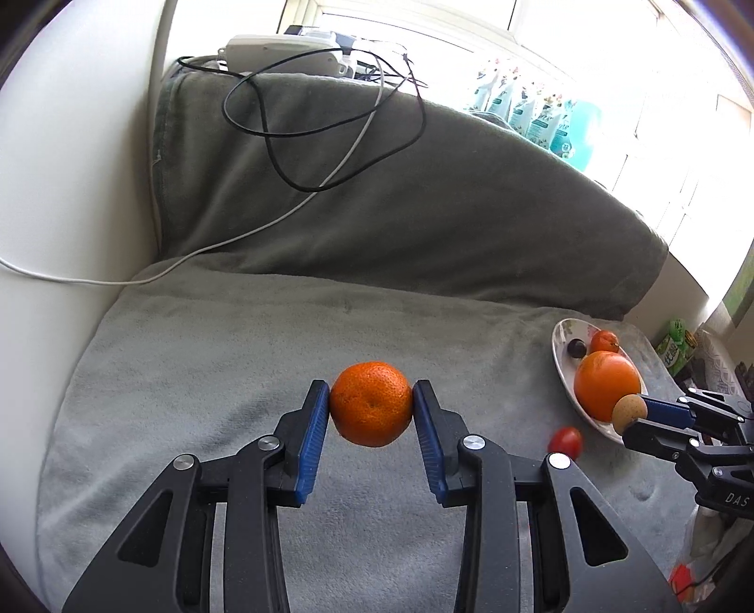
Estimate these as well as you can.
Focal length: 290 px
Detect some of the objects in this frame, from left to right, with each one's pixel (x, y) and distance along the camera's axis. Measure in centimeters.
white plate: [568, 329]; 28.7 cm
red cherry tomato: [568, 441]; 17.5 cm
dark purple grape: [577, 348]; 26.8 cm
red cherry tomato: [603, 340]; 26.3 cm

